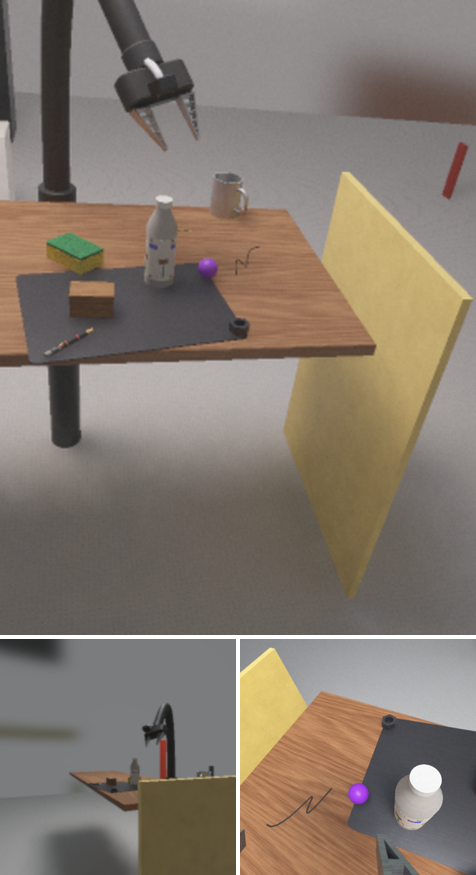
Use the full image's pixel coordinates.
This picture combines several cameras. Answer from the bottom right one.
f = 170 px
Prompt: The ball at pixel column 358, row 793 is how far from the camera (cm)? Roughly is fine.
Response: I'd estimate 31 centimeters.

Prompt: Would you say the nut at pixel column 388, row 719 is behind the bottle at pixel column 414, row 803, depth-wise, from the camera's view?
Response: yep

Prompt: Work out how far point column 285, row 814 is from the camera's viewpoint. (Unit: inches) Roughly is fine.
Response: Point column 285, row 814 sits about 14 inches away.

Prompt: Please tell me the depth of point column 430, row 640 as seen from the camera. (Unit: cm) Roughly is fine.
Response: Close to 195 centimeters.

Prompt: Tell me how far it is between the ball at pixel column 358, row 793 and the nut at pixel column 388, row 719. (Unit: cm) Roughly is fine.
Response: Just about 21 centimeters.

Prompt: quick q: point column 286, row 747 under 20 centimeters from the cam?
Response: nope

